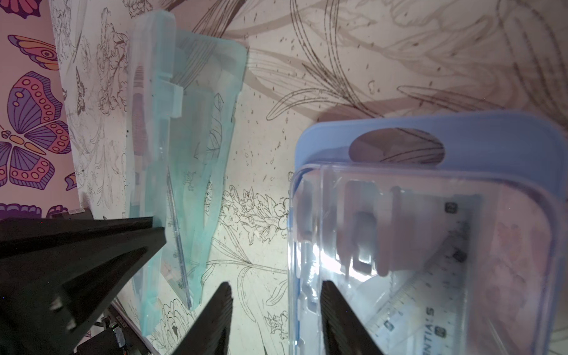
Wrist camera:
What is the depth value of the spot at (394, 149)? approximately 110 mm
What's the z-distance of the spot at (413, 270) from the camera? approximately 97 mm
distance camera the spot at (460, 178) approximately 81 mm
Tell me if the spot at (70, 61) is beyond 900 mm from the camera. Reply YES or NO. NO
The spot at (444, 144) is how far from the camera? approximately 88 mm
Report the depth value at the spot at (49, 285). approximately 95 mm
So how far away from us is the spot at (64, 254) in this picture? approximately 104 mm
